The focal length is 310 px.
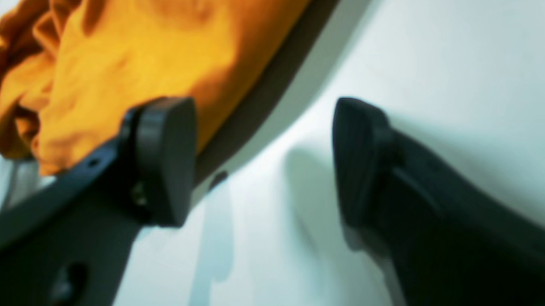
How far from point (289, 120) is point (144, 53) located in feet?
0.329

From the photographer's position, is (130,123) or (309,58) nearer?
(130,123)

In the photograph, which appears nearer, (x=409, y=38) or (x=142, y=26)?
(x=409, y=38)

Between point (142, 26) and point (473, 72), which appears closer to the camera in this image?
point (473, 72)

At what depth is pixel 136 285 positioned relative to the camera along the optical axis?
0.581 ft

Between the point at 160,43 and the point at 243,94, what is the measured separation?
0.064 m

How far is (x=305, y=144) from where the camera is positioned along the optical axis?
0.425ft

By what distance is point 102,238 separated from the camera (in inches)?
2.90

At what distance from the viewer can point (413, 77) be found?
10.7cm

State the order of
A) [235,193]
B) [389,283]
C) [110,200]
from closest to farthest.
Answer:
1. [110,200]
2. [389,283]
3. [235,193]

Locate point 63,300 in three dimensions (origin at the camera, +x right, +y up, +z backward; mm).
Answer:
(-43, -30, -63)

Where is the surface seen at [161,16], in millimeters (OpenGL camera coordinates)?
(-62, 76, -166)

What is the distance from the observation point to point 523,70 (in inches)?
3.56

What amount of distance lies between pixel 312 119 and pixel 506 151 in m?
0.064

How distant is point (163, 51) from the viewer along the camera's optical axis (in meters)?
0.166

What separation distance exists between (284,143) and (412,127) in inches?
2.01

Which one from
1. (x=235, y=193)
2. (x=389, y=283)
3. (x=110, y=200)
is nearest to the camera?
(x=110, y=200)

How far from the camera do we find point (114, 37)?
0.195 metres

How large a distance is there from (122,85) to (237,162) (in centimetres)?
8.5

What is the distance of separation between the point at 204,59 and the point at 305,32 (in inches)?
1.92

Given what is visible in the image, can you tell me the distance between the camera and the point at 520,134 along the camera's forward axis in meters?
0.089

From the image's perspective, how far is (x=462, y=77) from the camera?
9.9cm

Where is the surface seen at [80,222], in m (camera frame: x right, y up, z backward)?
(-0.041, -0.015, -0.066)
